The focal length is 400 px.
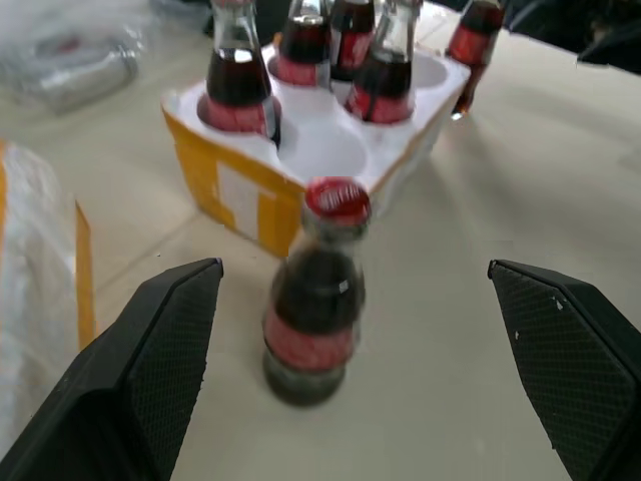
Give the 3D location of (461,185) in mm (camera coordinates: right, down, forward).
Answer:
(155, -63, 433)

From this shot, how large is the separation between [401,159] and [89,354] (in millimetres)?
274

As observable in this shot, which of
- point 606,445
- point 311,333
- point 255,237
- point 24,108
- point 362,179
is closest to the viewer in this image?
point 606,445

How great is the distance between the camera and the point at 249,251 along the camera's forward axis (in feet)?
1.114

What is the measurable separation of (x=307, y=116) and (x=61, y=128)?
0.288 meters

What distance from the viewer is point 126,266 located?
1.041 ft

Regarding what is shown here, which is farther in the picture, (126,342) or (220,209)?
(220,209)

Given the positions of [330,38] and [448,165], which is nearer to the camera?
[330,38]

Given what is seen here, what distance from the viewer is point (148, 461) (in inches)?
2.50

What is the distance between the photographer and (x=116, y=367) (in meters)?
0.058

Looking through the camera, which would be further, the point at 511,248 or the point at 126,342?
the point at 511,248

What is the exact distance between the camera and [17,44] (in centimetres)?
43.0

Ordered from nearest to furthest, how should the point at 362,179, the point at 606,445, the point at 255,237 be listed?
the point at 606,445 → the point at 362,179 → the point at 255,237

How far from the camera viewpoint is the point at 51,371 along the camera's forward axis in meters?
0.188

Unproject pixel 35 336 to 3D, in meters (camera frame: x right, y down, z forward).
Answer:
(-0.135, 0.044, 0.183)

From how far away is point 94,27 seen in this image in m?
0.456

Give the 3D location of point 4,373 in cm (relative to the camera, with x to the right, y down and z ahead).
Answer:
(-13.2, 5.5, 16.2)

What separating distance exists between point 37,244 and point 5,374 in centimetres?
8.4

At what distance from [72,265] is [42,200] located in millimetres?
47

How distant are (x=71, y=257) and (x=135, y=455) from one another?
0.836 feet

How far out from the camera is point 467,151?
0.477 meters

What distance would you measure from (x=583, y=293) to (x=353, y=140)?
0.829ft

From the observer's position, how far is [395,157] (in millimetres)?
289
